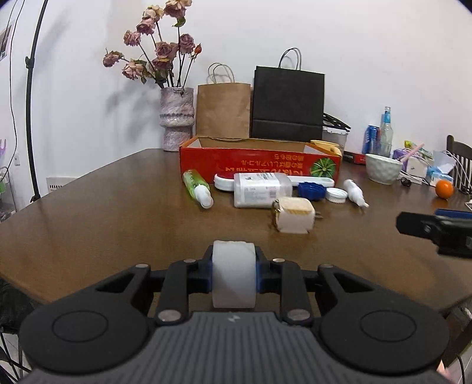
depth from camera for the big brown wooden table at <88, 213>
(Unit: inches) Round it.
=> About 11 in
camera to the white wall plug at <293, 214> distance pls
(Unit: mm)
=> About 247 mm
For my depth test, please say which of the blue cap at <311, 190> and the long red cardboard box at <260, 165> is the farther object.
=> The long red cardboard box
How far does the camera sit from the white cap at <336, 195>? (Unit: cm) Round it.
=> About 35 cm
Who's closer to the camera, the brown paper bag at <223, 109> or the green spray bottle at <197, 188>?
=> The green spray bottle
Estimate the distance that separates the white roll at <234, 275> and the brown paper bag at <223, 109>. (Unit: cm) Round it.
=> About 74 cm
